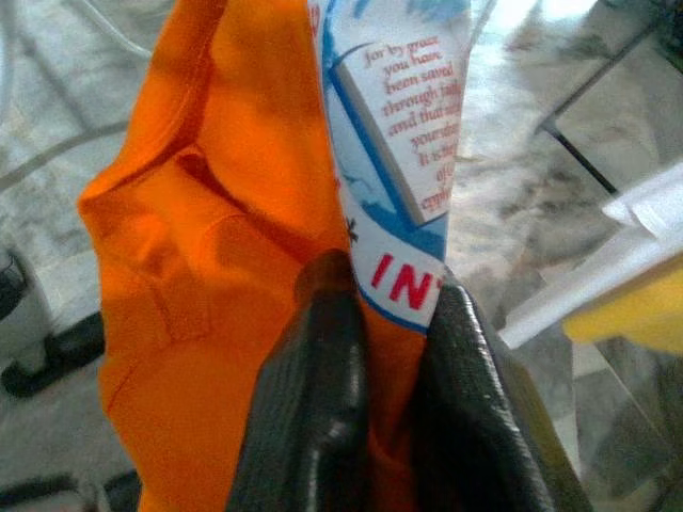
Are the camera and pixel (456, 390) less than 5 in apart? Write 1 for yes and 0 for no.

1

What depth would a depth sensor at the camera report for pixel (630, 419)?

Looks like 34.5 in.

how far pixel (450, 170) from pixel (278, 218)

That's roughly 2.5 in.

